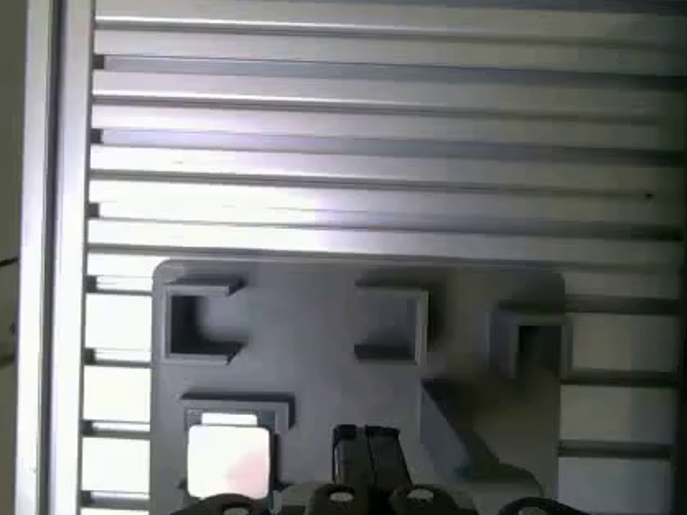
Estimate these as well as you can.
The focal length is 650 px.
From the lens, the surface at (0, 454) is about 45.7 in away.
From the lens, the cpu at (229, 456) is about 13.0 in away.
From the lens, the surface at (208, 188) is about 13.6 in away.
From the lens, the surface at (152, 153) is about 13.5 in away.
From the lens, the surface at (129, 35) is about 13.4 in away.
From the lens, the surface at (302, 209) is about 13.7 in away.
